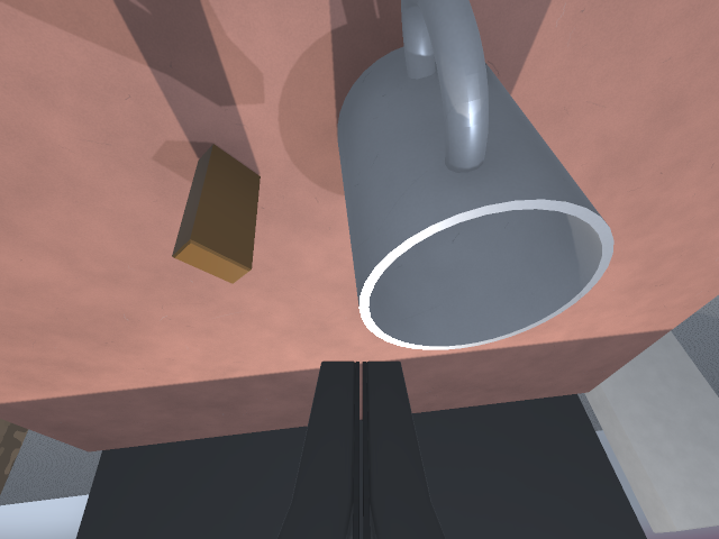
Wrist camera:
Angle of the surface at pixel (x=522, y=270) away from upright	0 degrees
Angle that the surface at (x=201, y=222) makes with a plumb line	0 degrees
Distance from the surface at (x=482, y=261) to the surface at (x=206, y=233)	11.4 cm
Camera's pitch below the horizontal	38 degrees
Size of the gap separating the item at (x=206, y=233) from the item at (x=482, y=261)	4.2 cm
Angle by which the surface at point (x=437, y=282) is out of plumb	0 degrees
